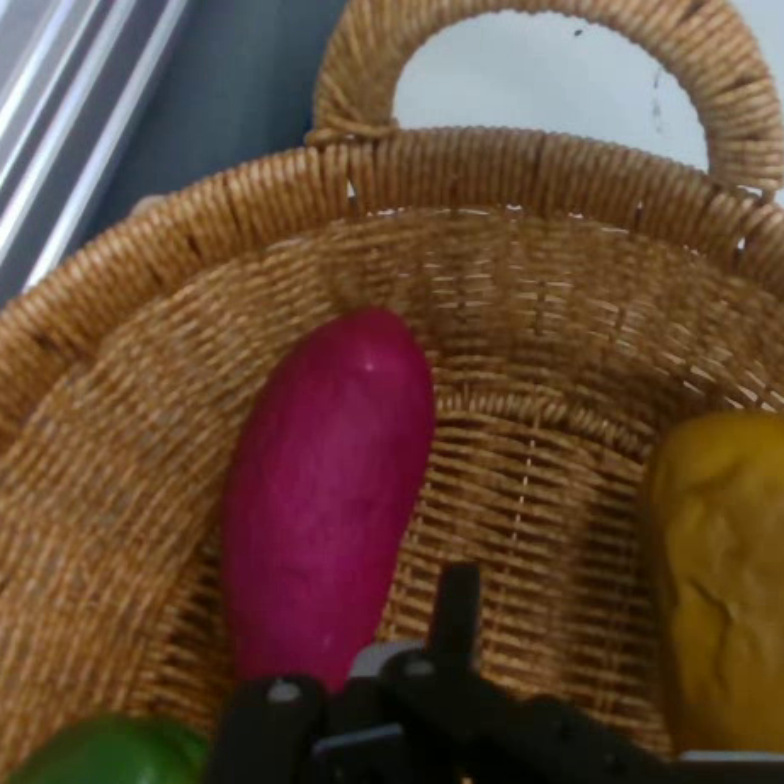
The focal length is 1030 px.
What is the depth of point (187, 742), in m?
0.231
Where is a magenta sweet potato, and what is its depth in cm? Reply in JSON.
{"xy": [322, 485], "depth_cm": 23.8}
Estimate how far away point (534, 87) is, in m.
0.359
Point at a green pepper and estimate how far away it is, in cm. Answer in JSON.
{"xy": [101, 774], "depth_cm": 20.9}
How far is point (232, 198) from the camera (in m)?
0.243
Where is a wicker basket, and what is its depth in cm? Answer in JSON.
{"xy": [551, 186], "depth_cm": 24.8}
